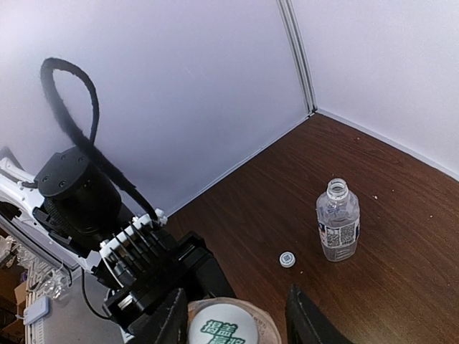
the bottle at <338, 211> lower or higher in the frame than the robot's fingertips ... higher
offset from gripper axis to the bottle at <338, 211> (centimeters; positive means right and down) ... 15.0, 9.6
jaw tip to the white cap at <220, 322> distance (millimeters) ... 12
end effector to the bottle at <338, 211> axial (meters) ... 0.212
